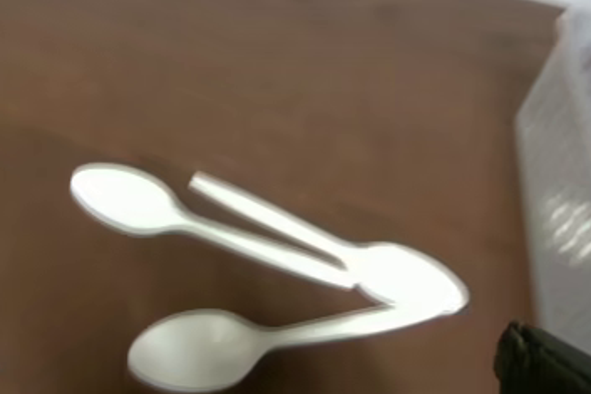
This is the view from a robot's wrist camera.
**Question:** Determine whether the gripper is lined up with the white plastic spoon located at (124,197) to a tolerance of 0.05 meters.
**Answer:** No.

